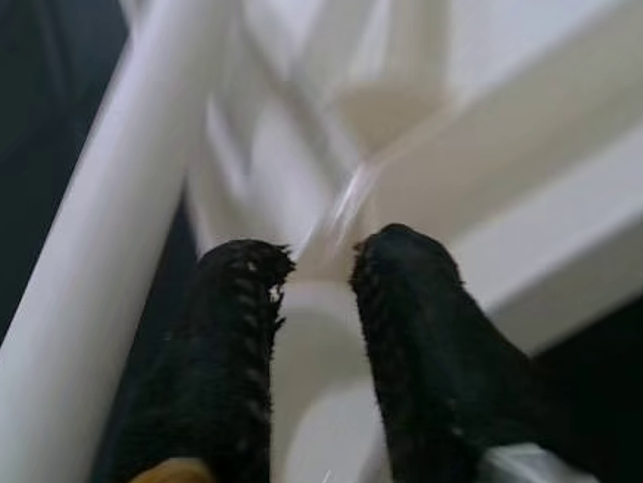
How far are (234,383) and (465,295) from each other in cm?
3.2

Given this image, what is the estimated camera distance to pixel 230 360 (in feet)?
0.213

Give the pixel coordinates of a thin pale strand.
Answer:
[349,190]

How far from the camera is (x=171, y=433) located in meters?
0.058

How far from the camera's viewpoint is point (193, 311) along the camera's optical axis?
74mm

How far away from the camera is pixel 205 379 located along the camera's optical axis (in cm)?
6.2

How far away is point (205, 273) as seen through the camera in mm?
83

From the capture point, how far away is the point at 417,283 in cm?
7.7

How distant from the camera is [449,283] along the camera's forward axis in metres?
0.078

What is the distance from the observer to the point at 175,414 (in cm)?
5.9

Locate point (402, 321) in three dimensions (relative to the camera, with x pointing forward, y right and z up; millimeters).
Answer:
(73, 10, -10)

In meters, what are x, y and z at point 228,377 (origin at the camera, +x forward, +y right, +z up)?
(0.063, -0.010, -0.015)
